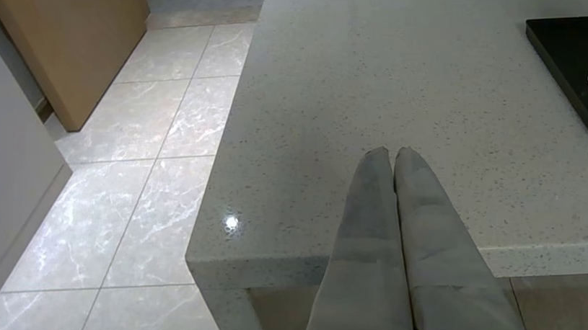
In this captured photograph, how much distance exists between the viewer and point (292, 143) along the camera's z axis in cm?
47.1

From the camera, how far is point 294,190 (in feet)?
1.37

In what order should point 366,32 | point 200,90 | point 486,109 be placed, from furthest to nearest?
point 200,90
point 366,32
point 486,109

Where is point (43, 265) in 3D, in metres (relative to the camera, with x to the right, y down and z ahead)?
(-0.789, 0.322, 1.567)

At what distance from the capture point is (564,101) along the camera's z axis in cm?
47.4

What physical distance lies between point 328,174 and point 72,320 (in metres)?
1.25

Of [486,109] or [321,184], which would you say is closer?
[321,184]

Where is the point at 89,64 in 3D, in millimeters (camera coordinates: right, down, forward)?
(-931, -462, 2303)

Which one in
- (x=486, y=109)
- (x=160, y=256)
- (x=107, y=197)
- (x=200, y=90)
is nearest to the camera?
(x=486, y=109)

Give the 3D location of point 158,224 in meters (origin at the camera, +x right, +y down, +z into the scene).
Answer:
(-0.457, 0.204, 1.651)

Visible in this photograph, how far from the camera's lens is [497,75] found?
0.53 meters

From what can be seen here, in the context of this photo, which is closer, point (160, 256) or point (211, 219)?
point (211, 219)

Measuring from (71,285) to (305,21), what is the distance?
1.20 m

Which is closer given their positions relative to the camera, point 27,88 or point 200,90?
point 27,88

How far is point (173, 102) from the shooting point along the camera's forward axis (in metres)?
2.27

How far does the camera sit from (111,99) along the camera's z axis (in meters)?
2.36

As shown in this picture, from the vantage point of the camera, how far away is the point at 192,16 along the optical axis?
3.06 m

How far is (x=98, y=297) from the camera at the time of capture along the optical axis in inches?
56.92

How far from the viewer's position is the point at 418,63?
0.57 meters

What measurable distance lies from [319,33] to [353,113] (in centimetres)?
20.5

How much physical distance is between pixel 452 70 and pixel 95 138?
1.88 metres

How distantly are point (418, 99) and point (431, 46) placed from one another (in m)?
0.13

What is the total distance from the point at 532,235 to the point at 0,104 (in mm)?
1681
